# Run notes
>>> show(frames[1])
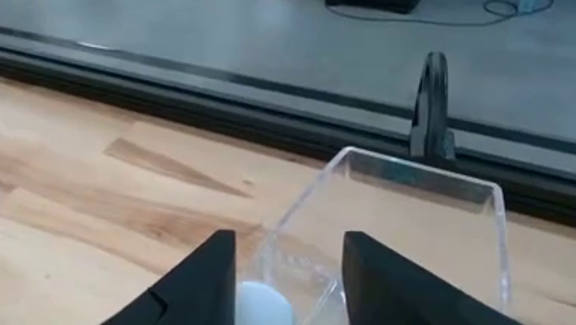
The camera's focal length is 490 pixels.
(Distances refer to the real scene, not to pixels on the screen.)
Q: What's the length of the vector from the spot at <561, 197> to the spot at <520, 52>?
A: Approximately 225.5 cm.
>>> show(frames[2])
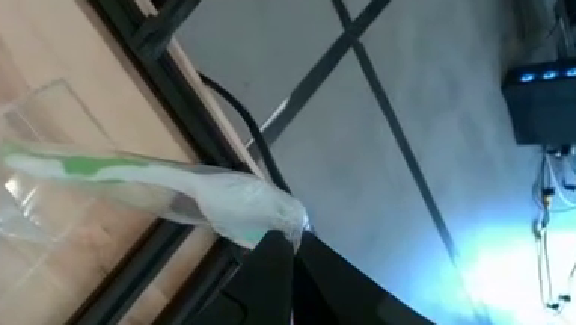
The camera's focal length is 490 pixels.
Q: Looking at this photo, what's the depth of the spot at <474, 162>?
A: Approximately 280.6 cm.
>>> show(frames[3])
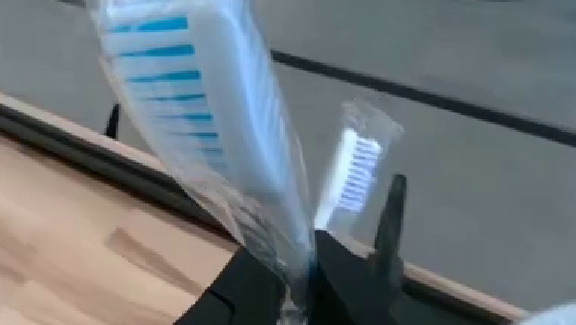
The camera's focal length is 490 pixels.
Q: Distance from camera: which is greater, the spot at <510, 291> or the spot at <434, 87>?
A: The spot at <434, 87>.
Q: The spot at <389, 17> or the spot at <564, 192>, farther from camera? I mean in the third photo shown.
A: The spot at <389, 17>.
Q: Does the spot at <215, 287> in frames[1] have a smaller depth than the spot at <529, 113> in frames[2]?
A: Yes.
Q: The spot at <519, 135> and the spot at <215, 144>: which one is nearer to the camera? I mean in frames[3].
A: The spot at <215, 144>.
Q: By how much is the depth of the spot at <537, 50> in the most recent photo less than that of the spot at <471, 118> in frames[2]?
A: 66.2 cm.
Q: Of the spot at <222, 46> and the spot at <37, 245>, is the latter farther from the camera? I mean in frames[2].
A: No.
